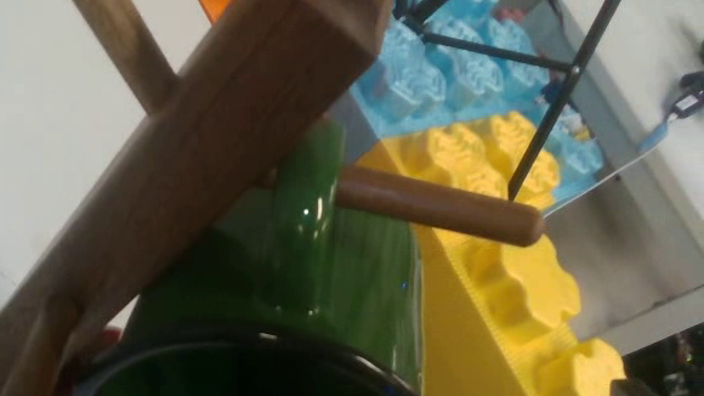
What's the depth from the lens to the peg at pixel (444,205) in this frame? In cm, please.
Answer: 16.0 cm or so.
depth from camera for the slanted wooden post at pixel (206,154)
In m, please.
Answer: 0.151 m, roughly.
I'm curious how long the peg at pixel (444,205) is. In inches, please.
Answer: I'd guess 1.8 in.
